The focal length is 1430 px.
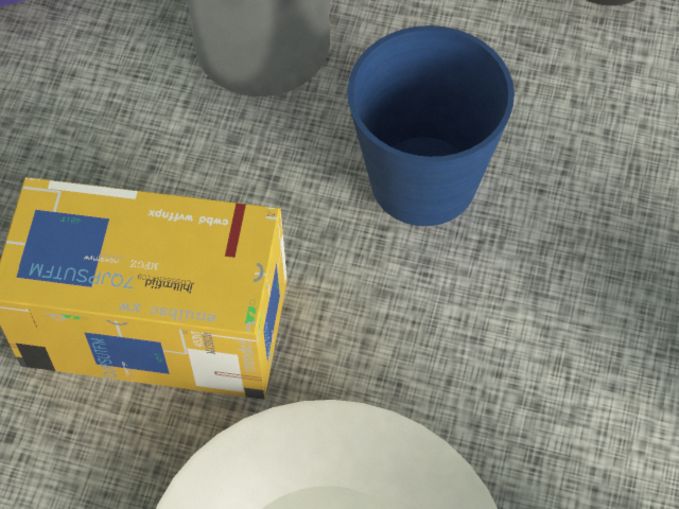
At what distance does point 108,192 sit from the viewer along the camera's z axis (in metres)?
0.709

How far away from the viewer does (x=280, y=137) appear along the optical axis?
2.683ft

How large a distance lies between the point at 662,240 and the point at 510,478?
0.538 ft

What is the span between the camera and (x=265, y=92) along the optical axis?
2.718 ft

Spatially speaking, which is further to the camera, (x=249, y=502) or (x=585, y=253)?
(x=585, y=253)

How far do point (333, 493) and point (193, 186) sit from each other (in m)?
0.199

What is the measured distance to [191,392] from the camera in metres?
0.741

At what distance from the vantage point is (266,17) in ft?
2.522

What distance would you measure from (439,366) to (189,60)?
0.802 feet

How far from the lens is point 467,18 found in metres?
0.858

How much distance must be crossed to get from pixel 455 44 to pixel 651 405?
8.38 inches

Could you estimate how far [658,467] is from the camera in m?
0.719

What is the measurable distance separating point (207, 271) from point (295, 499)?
12.3cm

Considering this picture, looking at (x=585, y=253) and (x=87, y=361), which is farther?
(x=585, y=253)

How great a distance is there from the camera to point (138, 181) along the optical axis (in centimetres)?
80.4

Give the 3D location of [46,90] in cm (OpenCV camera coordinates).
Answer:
(-17.3, -9.7, 83.6)

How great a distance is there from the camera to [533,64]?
33.10 inches

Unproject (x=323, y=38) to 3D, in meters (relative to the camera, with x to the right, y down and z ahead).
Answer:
(-0.009, -0.124, 0.822)

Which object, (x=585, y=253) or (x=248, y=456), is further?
(x=585, y=253)

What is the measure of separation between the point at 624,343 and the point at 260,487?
206 millimetres

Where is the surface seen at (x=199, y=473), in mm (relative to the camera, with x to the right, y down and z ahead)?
(-68, 107, 698)
